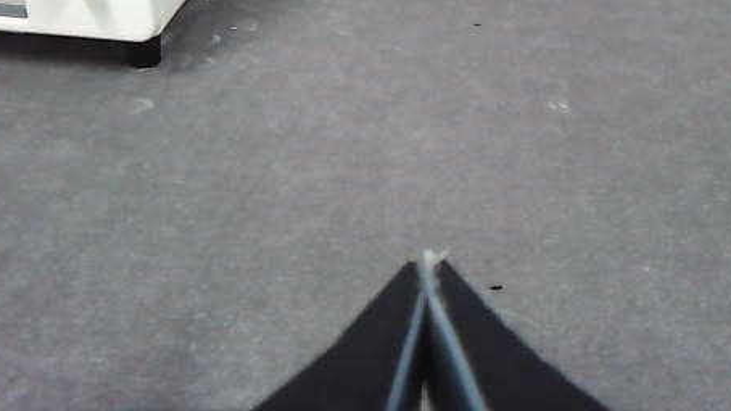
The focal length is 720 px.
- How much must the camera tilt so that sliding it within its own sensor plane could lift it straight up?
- 40 deg
